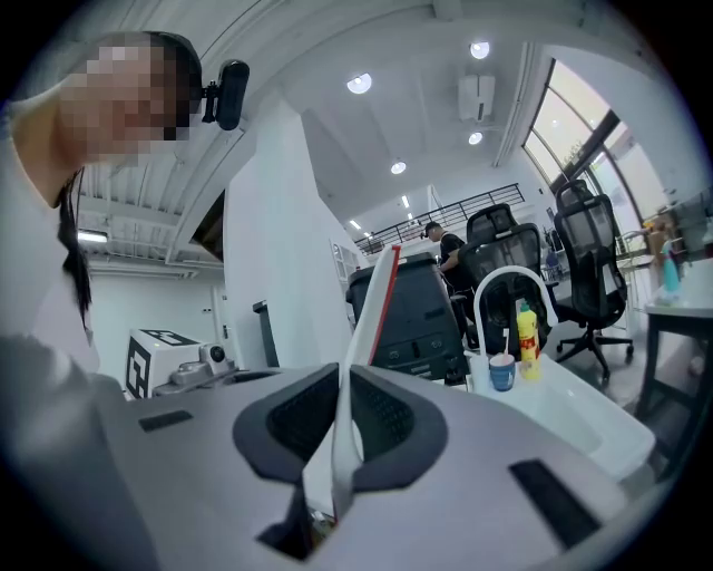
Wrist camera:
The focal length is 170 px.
How do pixel column 457, row 142 and pixel column 232, row 154 compare, which is closer to the camera?
Pixel column 232, row 154

i need the depth for pixel column 375, row 204
(Unit: m)
5.83 m

Find the distance between pixel column 375, row 204 and pixel column 232, row 154. (Unit: m)
5.48 m

Compared with pixel column 461, row 209, is pixel column 410, row 211 farther from the camera? Write 1 for yes and 0 for no.
1

Estimate depth: pixel column 213, row 191. (Unit: m)
1.30 m

